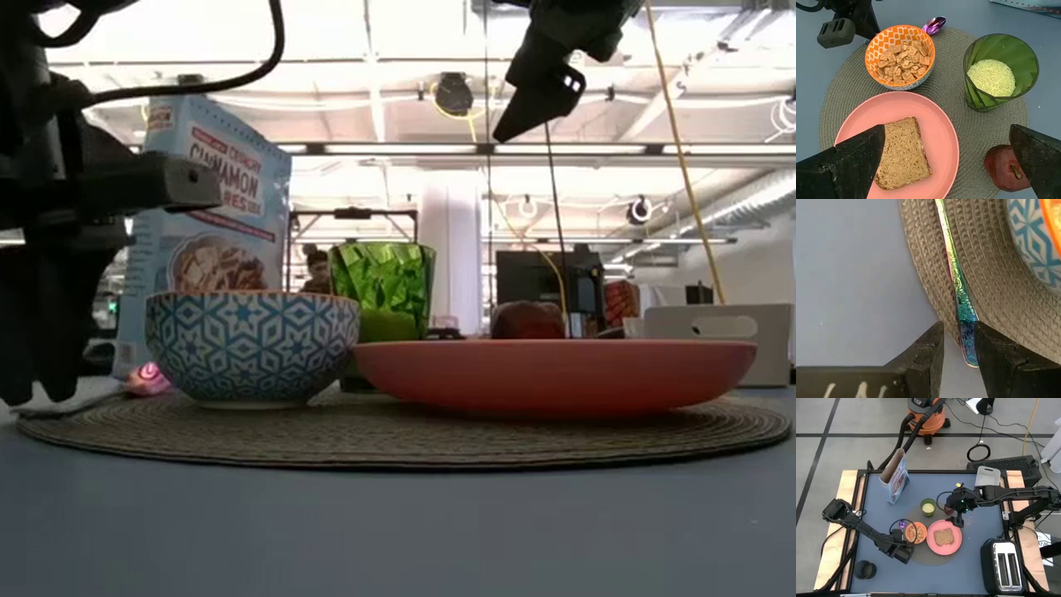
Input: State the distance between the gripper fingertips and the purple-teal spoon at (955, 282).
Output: 30 millimetres
